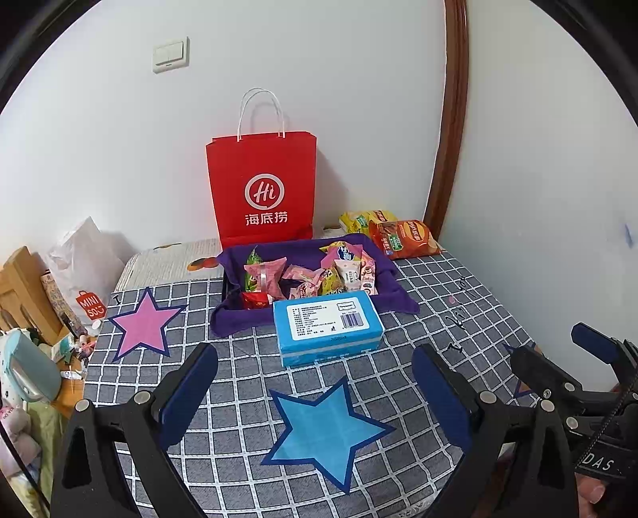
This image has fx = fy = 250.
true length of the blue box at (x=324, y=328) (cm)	15.5
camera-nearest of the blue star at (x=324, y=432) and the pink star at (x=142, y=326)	blue star
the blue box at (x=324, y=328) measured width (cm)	9.9
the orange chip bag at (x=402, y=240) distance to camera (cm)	57.7
